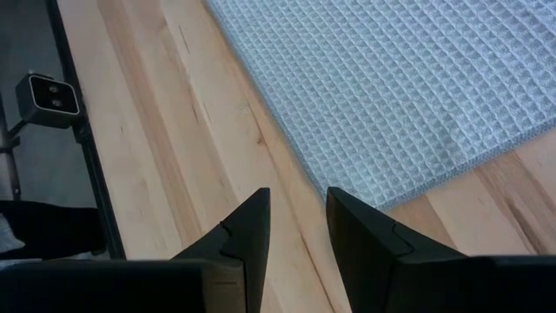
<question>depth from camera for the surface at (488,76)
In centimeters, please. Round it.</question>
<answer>18</answer>
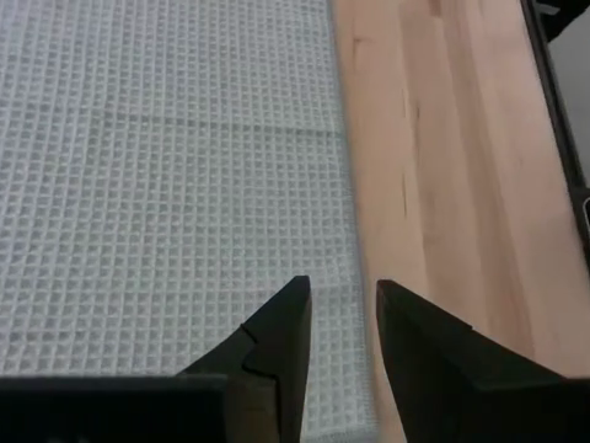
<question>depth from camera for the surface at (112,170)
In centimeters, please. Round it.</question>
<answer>24</answer>
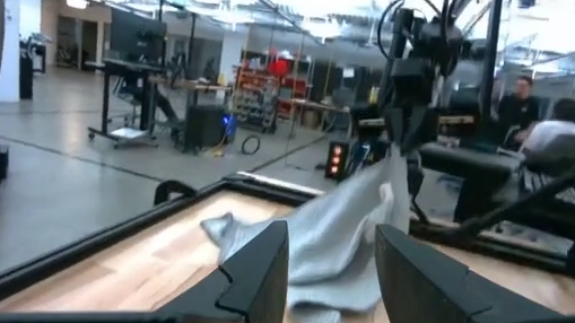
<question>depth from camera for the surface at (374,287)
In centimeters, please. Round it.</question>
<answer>42</answer>
